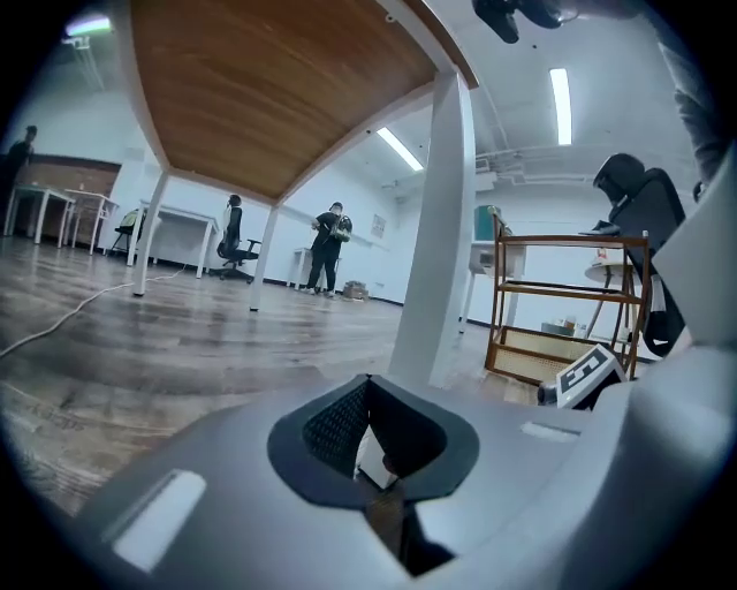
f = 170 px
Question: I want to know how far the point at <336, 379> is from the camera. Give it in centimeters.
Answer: about 46.3 cm

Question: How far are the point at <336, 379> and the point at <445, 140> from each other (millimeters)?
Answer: about 572 mm

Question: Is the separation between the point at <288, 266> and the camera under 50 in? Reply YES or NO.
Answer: NO

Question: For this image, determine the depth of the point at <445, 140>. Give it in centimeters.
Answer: about 17.9 cm

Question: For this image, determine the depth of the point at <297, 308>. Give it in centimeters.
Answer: about 138.4 cm

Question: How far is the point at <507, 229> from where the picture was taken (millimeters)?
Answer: about 1102 mm

